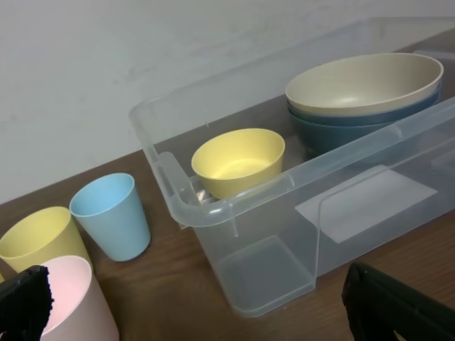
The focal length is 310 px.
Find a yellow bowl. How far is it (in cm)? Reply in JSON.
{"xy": [236, 161], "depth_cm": 44.7}
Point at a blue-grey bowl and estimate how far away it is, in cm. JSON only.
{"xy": [318, 117], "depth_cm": 34.4}
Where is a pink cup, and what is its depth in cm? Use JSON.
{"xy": [81, 321], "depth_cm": 21.9}
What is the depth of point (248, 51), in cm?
59.3
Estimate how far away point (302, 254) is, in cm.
23.6
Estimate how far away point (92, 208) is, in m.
0.366
